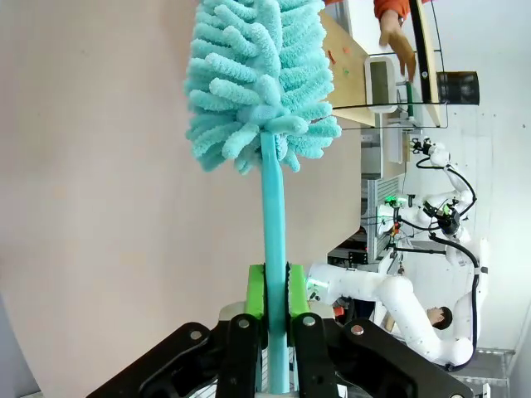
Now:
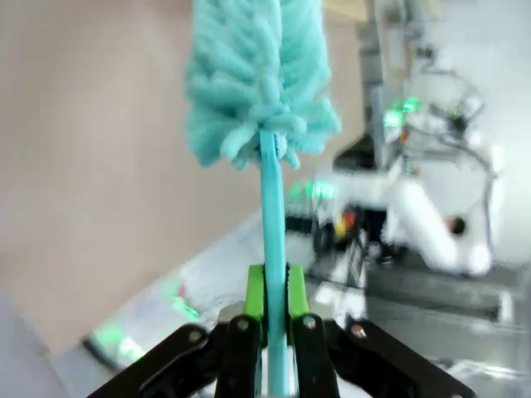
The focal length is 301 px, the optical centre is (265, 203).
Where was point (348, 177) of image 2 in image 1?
[342, 271]
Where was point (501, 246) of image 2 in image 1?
[486, 336]
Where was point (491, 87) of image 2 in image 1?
[484, 181]
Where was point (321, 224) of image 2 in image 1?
hidden
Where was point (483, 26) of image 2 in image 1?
[480, 120]
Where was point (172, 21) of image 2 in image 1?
hidden
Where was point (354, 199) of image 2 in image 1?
[346, 293]
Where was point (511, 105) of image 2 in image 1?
[503, 198]
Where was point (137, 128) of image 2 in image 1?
[163, 213]
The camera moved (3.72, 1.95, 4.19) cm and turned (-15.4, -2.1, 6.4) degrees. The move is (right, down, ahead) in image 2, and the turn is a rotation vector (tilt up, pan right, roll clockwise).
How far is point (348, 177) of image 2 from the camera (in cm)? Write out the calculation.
Same point in image 1: (342, 271)
Lens distortion: small
Corrected for the turn = (342, 271) rotated by (15.4, 2.1, -6.4) degrees = (355, 180)
Parallax in x = 355 − 348 = 7 px, too small to triangulate
Estimated depth ≈ 107.5 cm
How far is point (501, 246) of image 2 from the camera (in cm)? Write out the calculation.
Same point in image 1: (486, 336)
Lens distortion: too large to triangulate
Estimated depth ≈ 332.5 cm
